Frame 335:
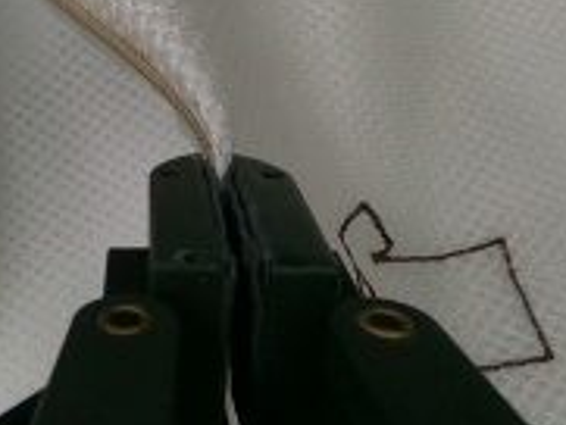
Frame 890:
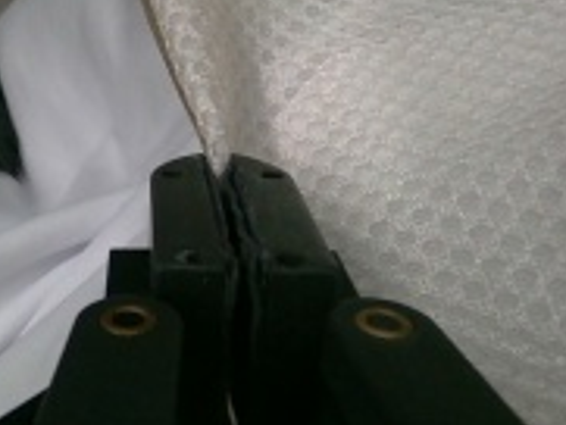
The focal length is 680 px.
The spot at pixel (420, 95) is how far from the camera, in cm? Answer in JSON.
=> {"value_cm": 18.2}
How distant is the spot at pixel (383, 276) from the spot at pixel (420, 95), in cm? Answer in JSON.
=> {"value_cm": 4.8}
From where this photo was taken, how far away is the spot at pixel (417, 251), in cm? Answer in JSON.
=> {"value_cm": 17.2}
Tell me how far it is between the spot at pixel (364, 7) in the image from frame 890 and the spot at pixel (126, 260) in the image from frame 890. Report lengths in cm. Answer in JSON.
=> {"value_cm": 12.0}
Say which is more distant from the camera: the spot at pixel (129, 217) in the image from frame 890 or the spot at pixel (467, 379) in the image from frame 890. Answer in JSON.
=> {"value": "spot at pixel (129, 217) in the image from frame 890"}
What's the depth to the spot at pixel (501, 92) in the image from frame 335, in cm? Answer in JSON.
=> {"value_cm": 21.6}
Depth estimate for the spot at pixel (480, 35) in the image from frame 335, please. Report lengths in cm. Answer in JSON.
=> {"value_cm": 22.2}
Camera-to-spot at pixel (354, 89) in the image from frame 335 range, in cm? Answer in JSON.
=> {"value_cm": 20.8}
